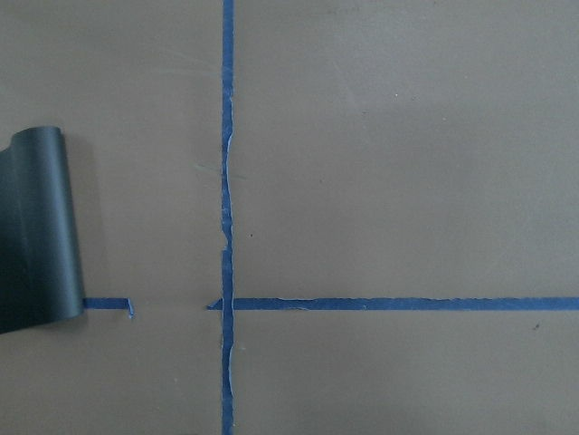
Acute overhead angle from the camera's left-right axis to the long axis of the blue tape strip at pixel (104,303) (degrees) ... 8°
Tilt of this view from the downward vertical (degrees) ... 9°
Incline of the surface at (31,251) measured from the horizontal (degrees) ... 23°
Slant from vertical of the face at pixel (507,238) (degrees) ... 90°
